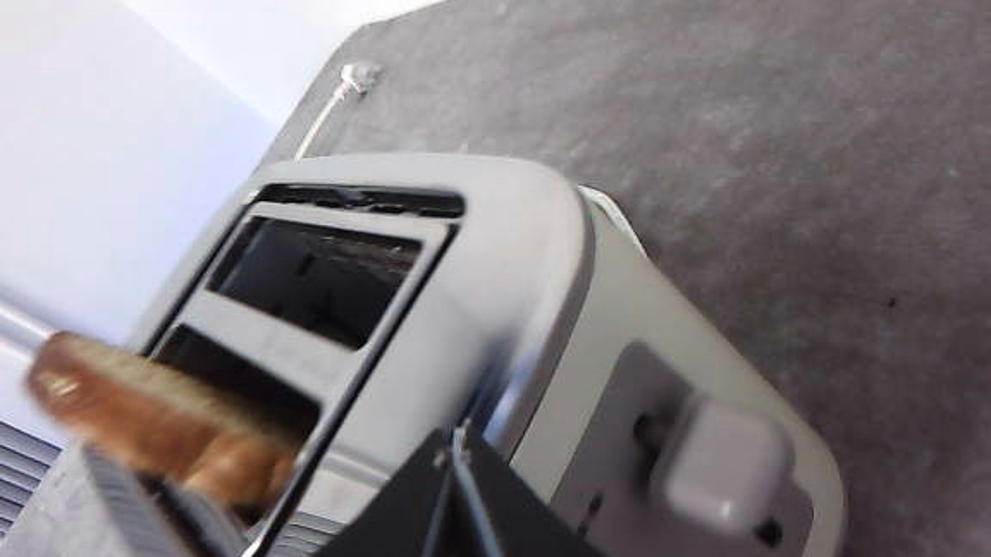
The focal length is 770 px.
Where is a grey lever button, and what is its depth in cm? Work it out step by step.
Location: (725, 459)
Edges: (697, 521), (748, 412)
Span in pixels = √((748 - 697)² + (521 - 412)²) = 120 px
Real span ≈ 2.7 cm
Distance = focal length × real span / span in pixels = 770 × 2.7 / 120 = 17.3 cm
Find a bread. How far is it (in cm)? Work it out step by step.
Location: (155, 420)
Edges: (139, 472), (179, 371)
Span in pixels = √((179 - 139)² + (472 - 371)²) = 109 px
Real span ≈ 3.4 cm
Distance = focal length × real span / span in pixels = 770 × 3.4 / 109 = 24.0 cm
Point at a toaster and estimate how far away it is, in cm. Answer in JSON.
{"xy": [465, 244], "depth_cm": 20.0}
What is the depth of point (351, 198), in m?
0.272
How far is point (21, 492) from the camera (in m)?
1.295
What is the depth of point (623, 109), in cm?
51.2
